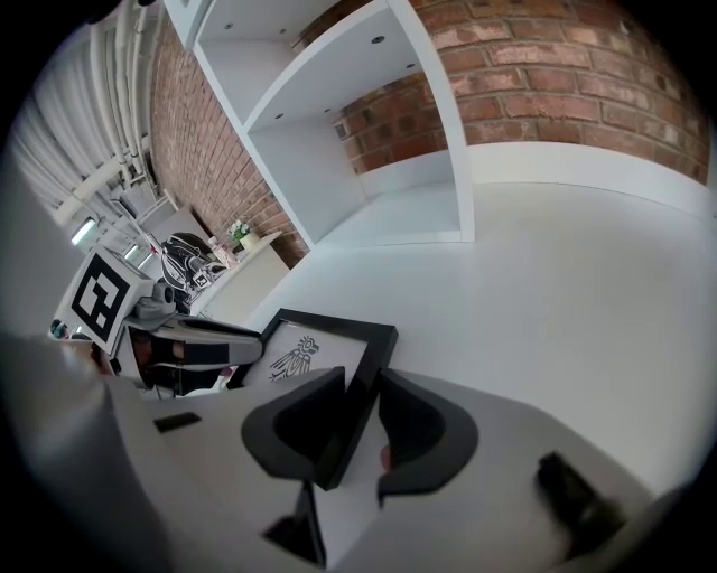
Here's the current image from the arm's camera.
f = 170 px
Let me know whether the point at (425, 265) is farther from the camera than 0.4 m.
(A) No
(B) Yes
(A)
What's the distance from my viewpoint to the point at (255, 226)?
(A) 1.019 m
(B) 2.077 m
(A)
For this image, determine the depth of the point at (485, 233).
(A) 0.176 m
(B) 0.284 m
(A)
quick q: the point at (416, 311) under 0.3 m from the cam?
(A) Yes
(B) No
(A)
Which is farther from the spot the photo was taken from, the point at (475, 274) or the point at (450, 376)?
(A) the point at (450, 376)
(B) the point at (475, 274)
(B)
